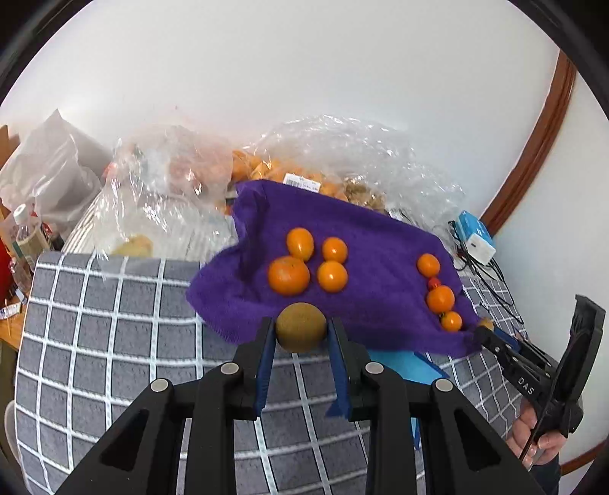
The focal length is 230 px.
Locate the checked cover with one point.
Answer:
(114,343)

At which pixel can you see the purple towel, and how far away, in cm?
[381,244], 35.2 cm

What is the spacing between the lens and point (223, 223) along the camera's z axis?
0.28 m

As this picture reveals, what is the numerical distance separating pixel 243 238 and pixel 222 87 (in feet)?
0.99

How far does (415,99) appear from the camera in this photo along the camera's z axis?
337mm

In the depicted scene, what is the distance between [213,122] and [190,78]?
10.1cm

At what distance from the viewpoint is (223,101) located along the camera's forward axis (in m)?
0.32

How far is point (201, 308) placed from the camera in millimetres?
164

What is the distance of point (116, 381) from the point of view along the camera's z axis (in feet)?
0.42

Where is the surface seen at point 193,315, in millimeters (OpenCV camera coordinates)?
(-97, 46, 193)

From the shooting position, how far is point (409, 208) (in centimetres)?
39.0

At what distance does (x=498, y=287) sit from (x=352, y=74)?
0.57 meters

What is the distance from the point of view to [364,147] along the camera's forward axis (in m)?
0.38

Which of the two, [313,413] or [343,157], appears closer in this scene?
[313,413]

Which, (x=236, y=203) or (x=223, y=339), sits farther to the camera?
(x=236, y=203)

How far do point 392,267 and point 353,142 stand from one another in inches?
9.02

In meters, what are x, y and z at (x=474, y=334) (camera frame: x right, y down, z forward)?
(0.196, 0.080, 0.204)

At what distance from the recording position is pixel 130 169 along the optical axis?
0.682ft

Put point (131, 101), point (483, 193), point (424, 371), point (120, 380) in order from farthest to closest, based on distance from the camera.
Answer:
point (483, 193)
point (131, 101)
point (424, 371)
point (120, 380)
